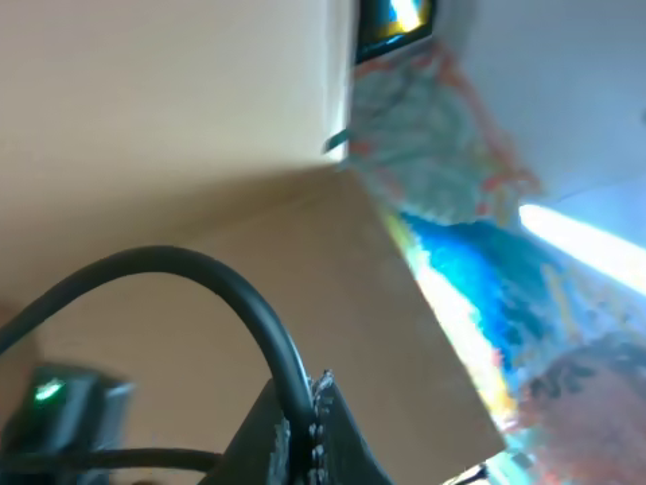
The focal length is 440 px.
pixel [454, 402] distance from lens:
0.813 meters
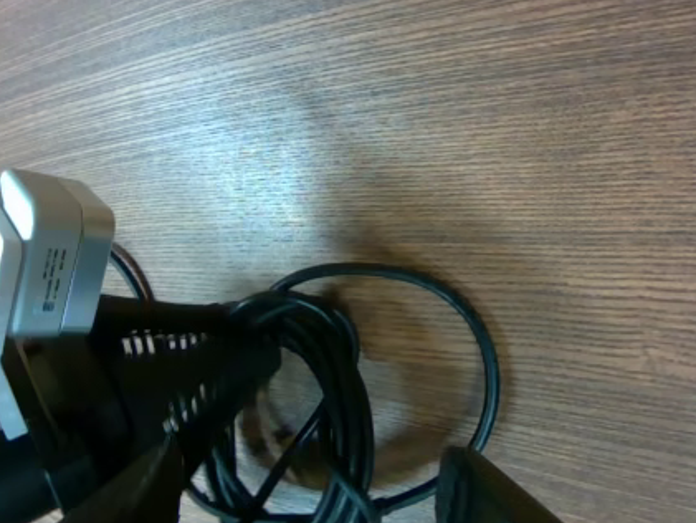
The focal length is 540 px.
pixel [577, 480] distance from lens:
0.205 meters
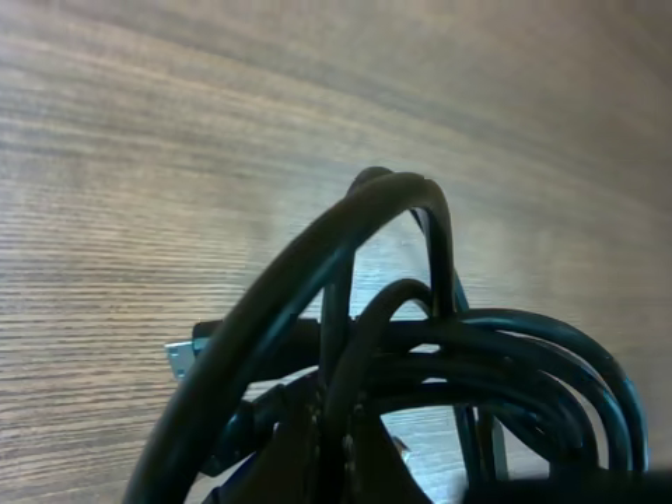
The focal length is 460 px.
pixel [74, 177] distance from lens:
0.175 meters
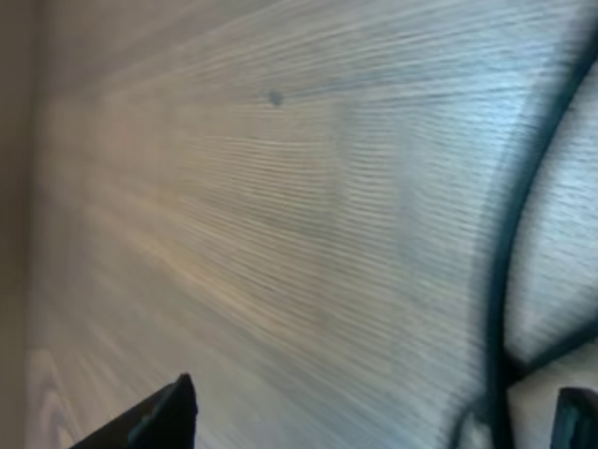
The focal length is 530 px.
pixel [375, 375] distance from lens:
0.172 meters
